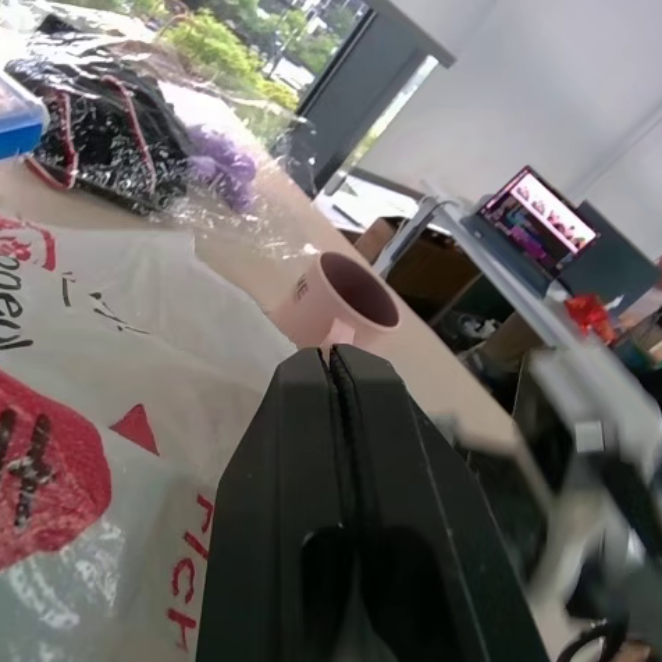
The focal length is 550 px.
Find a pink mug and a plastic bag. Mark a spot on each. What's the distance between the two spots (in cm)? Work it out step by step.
Pink mug: at (340, 303), depth ≈ 37.0 cm
Plastic bag: at (6, 526), depth ≈ 6.5 cm
Offset in the image plane ≈ 8.8 cm
Depth offset = 37.0 − 6.5 = 30.5 cm
Straight-line distance = √(offset in the image plane² + depth offset²) = √(8.8² + 30.5²) = 31.7 cm
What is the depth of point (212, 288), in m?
0.15
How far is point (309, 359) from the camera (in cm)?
8.9
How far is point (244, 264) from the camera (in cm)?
47.3
